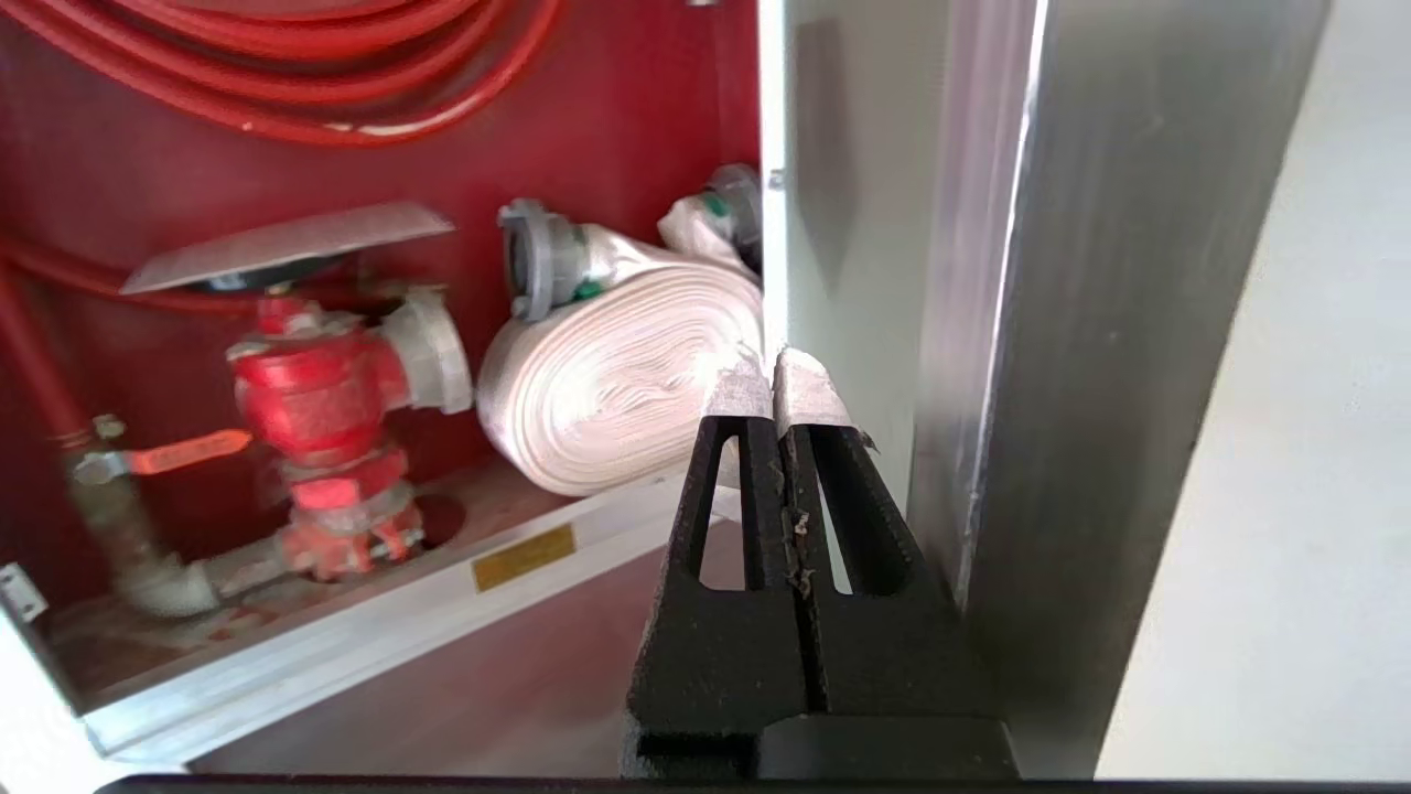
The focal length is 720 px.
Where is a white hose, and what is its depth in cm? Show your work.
Position in the image: (600, 373)
Endpoints: (532, 481), (689, 258)
Size in the image = sqrt((689 - 532)^2 + (481 - 258)^2) = 273 px
Actual size ≈ 25.7 cm
Depth = focal length * actual size / size in the image = 720 * 25.7 / 273 = 67.8 cm
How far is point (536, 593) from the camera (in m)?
0.662
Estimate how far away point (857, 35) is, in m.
0.544
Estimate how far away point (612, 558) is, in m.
0.698
